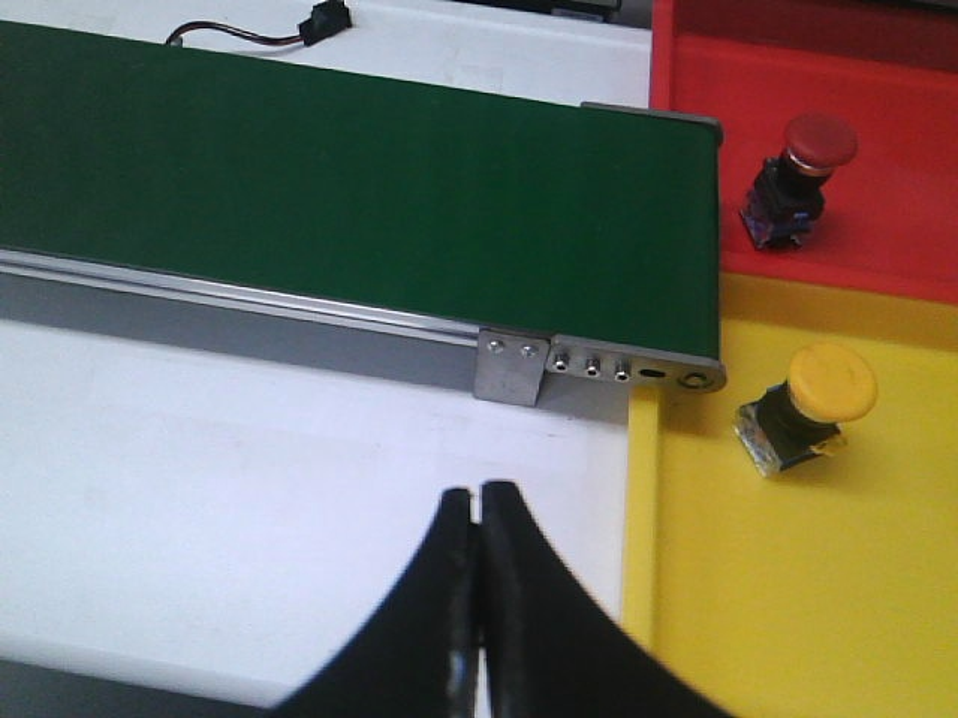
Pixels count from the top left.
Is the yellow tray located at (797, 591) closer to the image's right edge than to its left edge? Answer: Yes.
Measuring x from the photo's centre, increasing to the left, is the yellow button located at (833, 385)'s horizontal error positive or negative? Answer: Negative.
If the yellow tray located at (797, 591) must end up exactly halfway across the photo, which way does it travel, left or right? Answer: Left.
